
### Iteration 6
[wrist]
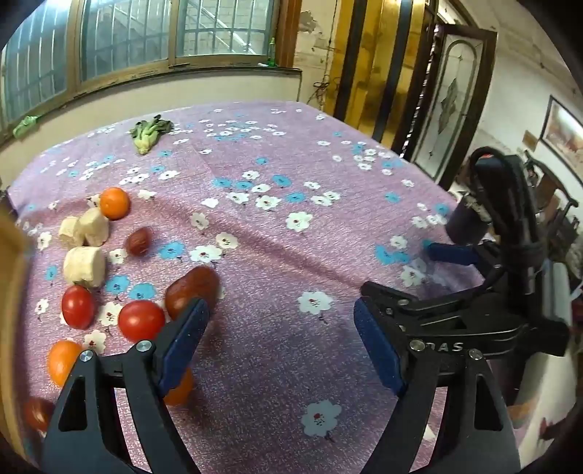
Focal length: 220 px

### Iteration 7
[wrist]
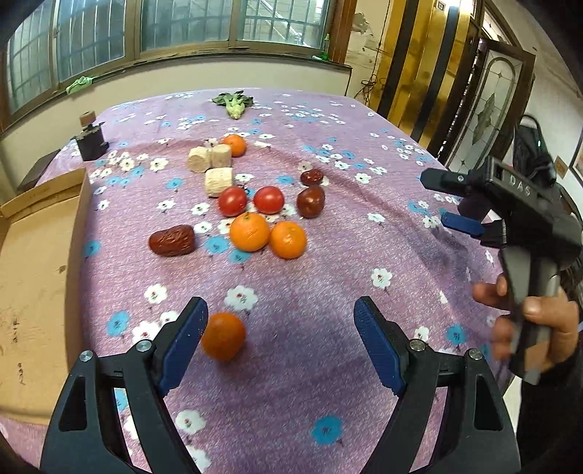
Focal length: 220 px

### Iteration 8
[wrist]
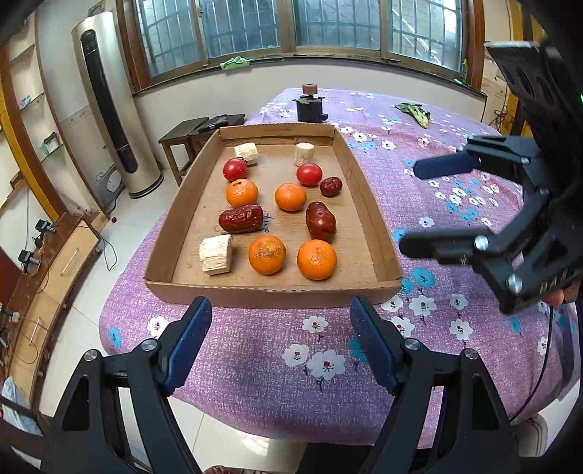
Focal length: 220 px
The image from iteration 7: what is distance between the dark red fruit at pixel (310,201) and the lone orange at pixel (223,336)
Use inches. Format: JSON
{"estimate_in": 6.1}
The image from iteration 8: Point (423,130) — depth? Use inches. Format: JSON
{"estimate_in": 16.7}
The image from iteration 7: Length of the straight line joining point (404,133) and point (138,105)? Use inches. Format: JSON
{"estimate_in": 31.3}
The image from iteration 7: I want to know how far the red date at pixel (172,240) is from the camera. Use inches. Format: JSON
{"estimate_in": 6.9}
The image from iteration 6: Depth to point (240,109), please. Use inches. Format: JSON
{"estimate_in": 20.6}
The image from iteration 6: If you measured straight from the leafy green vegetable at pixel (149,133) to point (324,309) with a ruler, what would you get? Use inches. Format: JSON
{"estimate_in": 15.6}
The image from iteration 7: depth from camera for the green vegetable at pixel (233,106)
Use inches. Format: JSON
{"estimate_in": 16.9}
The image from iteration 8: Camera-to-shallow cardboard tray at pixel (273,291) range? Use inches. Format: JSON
{"estimate_in": 5.8}
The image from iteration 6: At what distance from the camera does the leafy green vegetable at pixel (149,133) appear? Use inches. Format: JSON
{"estimate_in": 12.6}
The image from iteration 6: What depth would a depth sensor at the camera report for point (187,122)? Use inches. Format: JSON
{"estimate_in": 16.7}
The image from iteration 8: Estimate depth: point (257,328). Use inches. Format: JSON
{"estimate_in": 6.4}
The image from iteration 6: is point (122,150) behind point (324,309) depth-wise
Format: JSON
{"estimate": true}
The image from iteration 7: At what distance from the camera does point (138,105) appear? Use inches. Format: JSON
{"estimate_in": 19.3}
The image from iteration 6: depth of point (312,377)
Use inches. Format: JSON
{"estimate_in": 4.7}
